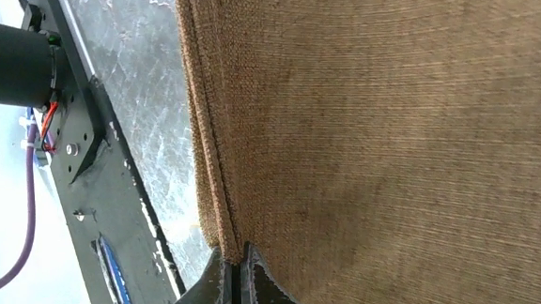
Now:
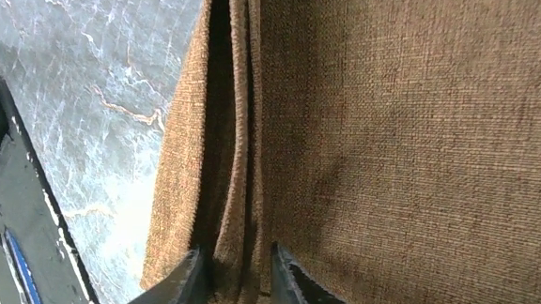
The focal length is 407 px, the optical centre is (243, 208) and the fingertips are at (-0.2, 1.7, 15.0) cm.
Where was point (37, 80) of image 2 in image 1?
[137, 84]
